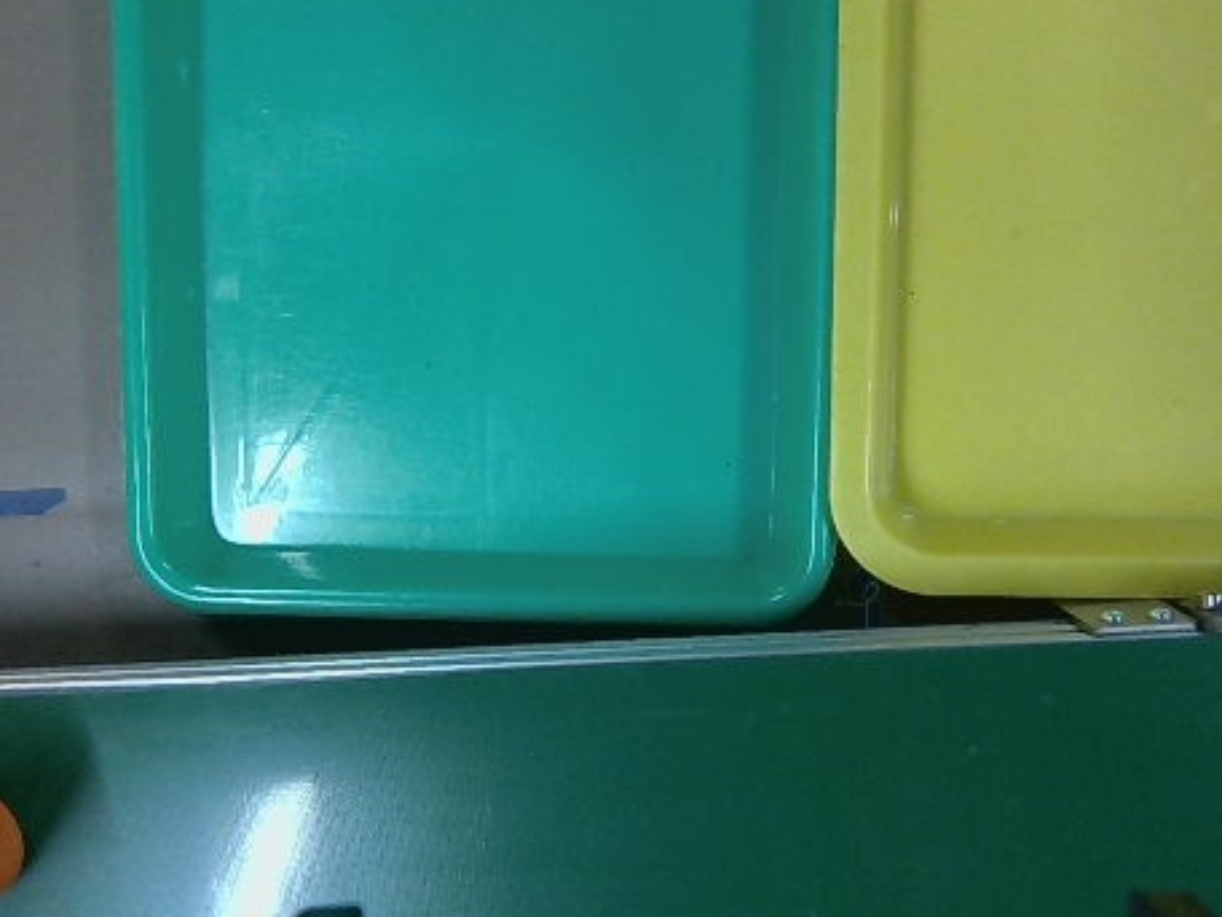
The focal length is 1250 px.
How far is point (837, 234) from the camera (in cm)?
42.0
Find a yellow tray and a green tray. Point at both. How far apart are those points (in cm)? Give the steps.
Yellow tray: pixel (1167, 127), depth ≈ 43.4 cm
Green tray: pixel (475, 100), depth ≈ 44.6 cm
Gap in the image plane ≈ 24.3 cm
Depth gap = 44.6 − 43.4 = 1.2 cm
Distance = √(gap in the image plane² + depth gap²) = √(24.3² + 1.2²) = 24.3 cm
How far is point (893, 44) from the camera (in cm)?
42.0
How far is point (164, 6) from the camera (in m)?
0.44
